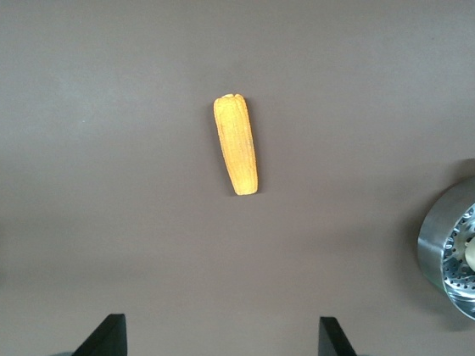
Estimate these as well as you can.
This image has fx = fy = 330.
Image-frame vertical shift to point the gripper at the corn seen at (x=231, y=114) ... up
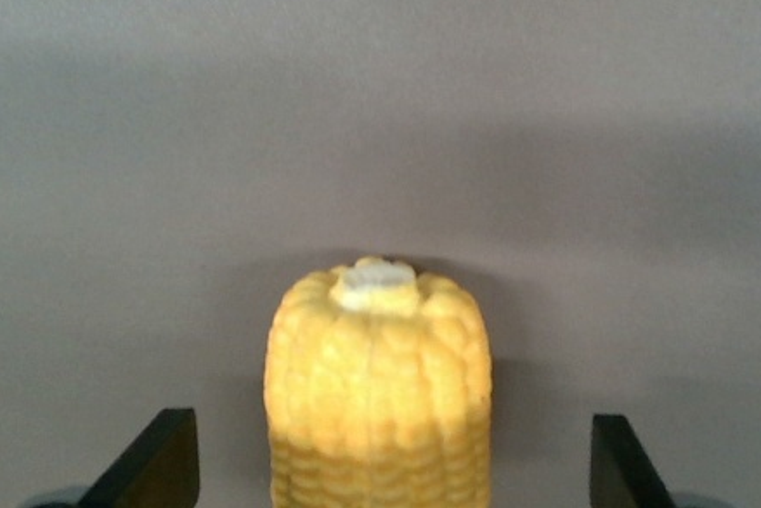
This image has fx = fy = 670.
Image-frame vertical shift to point the gripper at the corn ... up
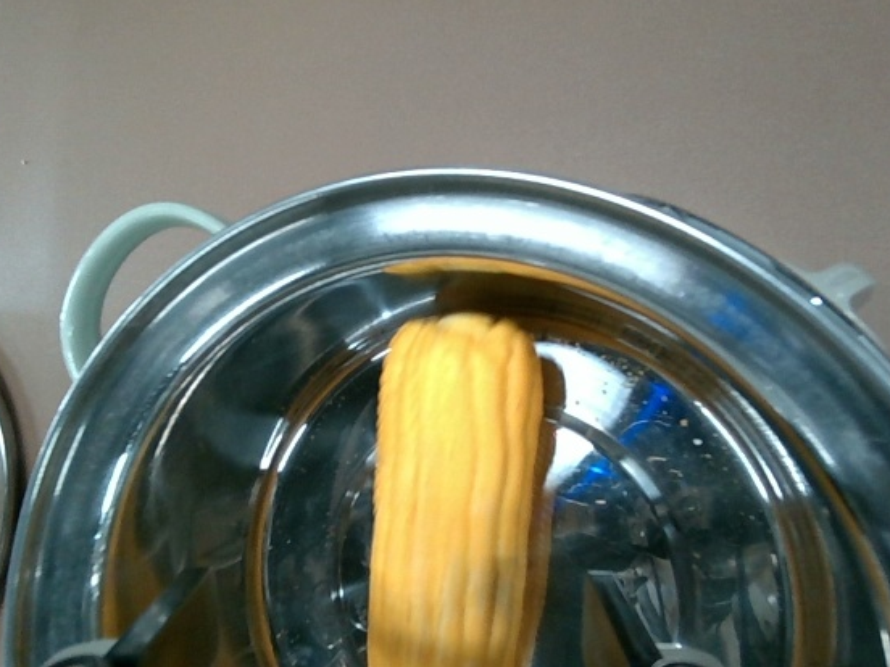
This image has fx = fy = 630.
Image-frame vertical shift to point the gripper at the pot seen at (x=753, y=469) ... up
